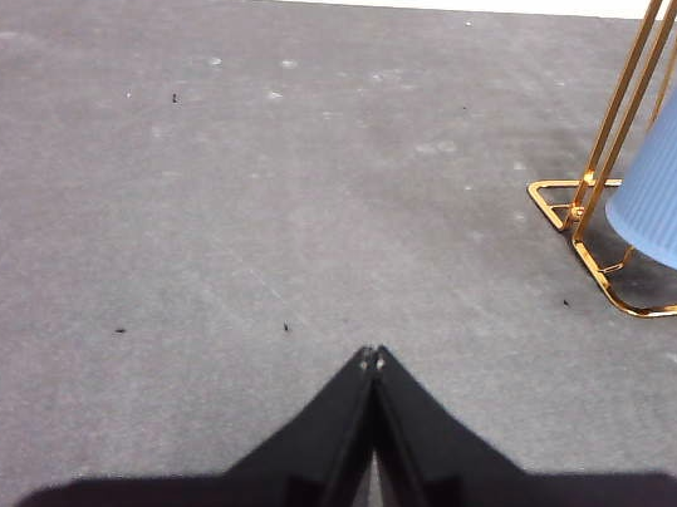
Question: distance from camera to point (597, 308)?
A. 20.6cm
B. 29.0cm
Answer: B

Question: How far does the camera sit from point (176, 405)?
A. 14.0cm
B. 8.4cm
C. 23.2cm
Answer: C

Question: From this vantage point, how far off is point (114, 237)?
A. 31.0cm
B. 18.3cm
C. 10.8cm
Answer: A

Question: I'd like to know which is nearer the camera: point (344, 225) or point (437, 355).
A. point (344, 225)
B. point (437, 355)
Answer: B

